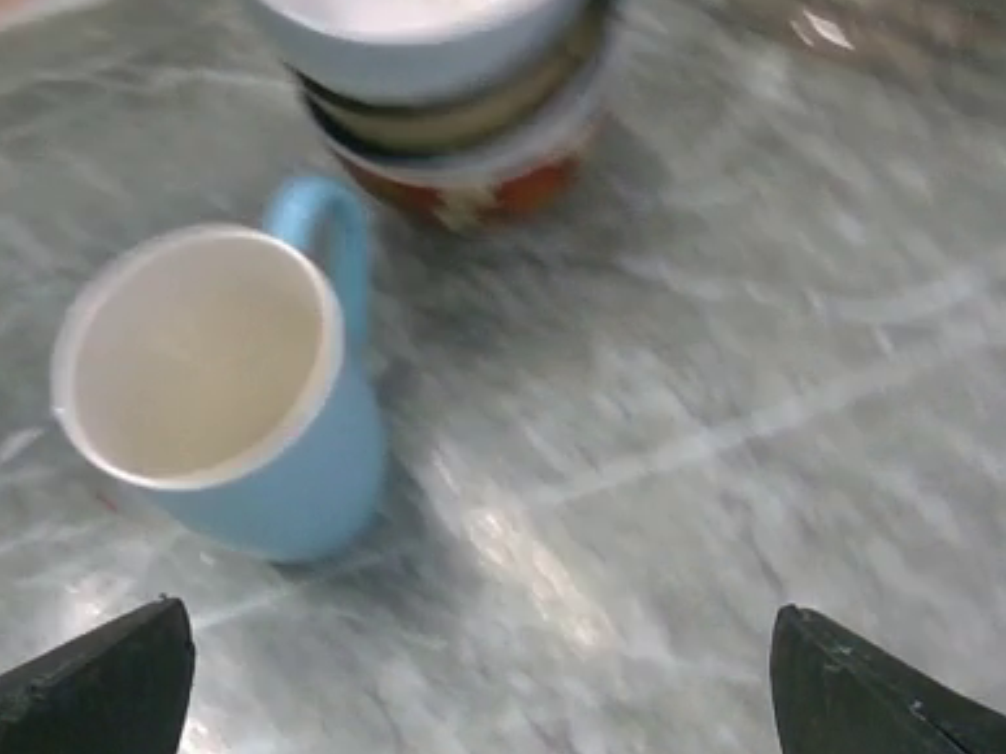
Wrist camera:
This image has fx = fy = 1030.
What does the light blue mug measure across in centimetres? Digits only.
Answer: 8.7
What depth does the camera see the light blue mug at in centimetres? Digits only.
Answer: 34.4
